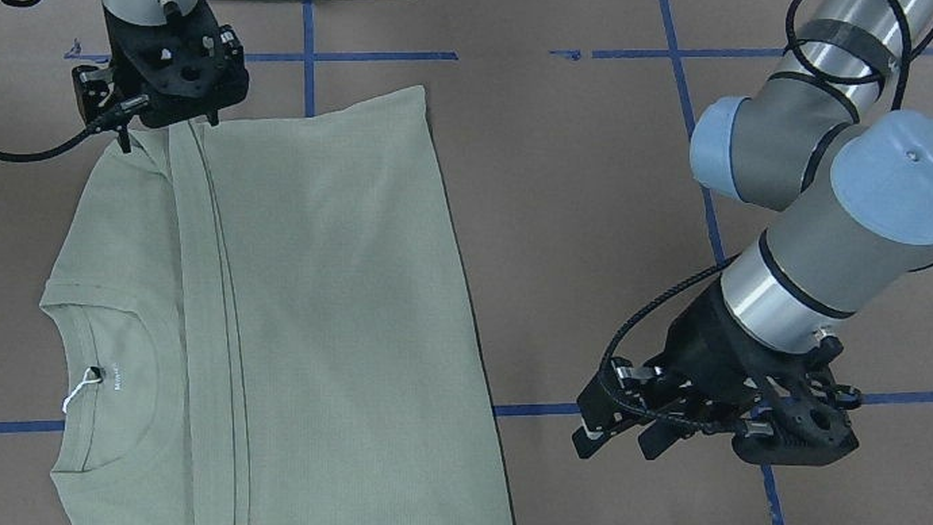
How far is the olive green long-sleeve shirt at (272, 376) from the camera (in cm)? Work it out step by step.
Edges: (49, 401), (495, 352)
Physical size ≈ 40.2 cm
Size in the image = √((495 − 49)² + (401 − 352)²) = 449 px
Focal length ≈ 930 px
Distance = focal length × physical size / size in the image = 930 × 40.2 / 449 = 83.3 cm
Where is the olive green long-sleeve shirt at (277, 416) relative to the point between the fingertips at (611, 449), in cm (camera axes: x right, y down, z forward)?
-27.5, -1.6, 8.1
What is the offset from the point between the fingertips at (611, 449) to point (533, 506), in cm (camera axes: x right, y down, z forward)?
-5.2, 6.0, 6.5
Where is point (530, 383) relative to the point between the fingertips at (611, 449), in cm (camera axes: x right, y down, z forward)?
-4.6, -4.2, 11.1
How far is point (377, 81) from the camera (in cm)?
99.0
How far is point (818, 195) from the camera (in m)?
0.55
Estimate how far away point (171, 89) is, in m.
0.69
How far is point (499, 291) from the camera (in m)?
0.90
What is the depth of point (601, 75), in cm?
100.9
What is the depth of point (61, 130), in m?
0.95
